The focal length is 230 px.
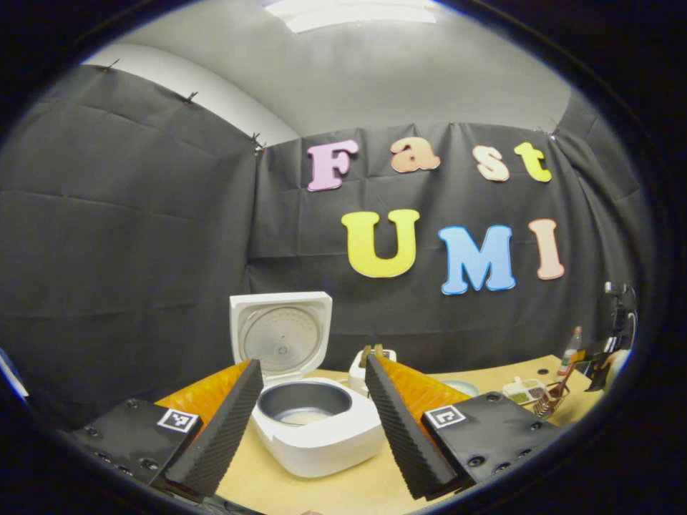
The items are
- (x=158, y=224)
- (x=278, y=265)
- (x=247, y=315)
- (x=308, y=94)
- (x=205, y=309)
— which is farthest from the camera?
(x=308, y=94)

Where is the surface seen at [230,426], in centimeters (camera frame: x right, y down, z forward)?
(-4.7, 8.8, 6.6)

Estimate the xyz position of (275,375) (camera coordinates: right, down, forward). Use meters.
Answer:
(-0.172, 0.365, 0.523)

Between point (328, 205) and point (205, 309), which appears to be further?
point (328, 205)

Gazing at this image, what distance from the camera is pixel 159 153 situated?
2.131 ft

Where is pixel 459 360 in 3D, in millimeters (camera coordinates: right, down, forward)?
(552, 523, 853)

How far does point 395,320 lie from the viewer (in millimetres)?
970

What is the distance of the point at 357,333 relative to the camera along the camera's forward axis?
0.993m

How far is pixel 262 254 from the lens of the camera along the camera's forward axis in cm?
117.7

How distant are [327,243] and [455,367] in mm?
924

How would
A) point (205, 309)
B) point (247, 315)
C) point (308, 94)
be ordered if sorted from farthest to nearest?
point (308, 94) → point (205, 309) → point (247, 315)

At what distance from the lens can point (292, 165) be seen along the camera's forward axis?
1267mm

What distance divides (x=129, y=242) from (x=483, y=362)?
1586 millimetres

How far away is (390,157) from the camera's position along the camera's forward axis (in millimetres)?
1111

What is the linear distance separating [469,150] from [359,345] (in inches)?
50.51

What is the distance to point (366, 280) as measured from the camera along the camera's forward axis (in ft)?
3.379

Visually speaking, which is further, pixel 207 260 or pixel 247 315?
pixel 207 260

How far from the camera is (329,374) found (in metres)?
0.898

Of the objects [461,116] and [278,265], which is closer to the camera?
[278,265]

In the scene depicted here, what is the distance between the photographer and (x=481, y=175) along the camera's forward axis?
3.135 feet

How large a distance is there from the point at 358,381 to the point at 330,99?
10.431ft

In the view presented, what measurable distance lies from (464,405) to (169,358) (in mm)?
1027

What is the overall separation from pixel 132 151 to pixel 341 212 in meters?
1.041
